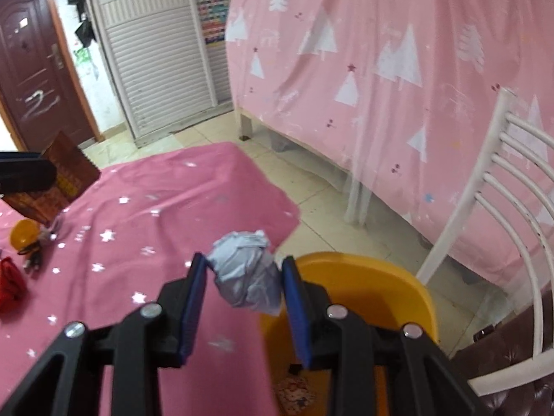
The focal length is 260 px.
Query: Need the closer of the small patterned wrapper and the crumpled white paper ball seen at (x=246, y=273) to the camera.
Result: The crumpled white paper ball.
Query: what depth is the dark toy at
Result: 0.200 metres.
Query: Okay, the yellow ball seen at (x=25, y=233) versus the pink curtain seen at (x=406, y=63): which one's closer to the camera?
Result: The yellow ball.
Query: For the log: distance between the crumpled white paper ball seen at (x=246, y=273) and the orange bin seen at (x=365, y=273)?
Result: 0.248 metres.
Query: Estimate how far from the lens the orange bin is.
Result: 0.291 metres.
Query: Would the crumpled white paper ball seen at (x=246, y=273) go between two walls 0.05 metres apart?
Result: Yes.
